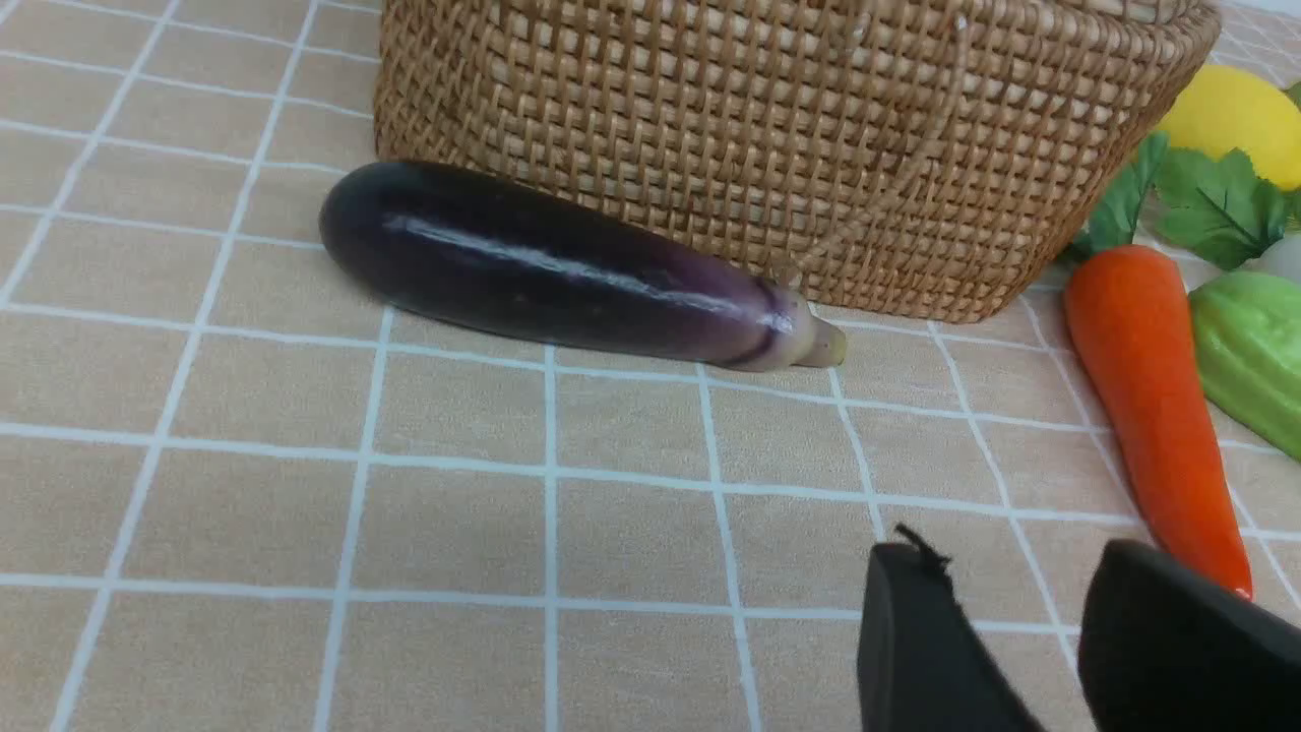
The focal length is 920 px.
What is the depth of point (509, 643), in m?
0.22
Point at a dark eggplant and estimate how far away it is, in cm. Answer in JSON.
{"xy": [476, 250], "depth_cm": 25.6}
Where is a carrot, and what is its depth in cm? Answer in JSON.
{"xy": [1126, 301], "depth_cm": 33.9}
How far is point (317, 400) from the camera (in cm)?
25.7
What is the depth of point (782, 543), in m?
0.27
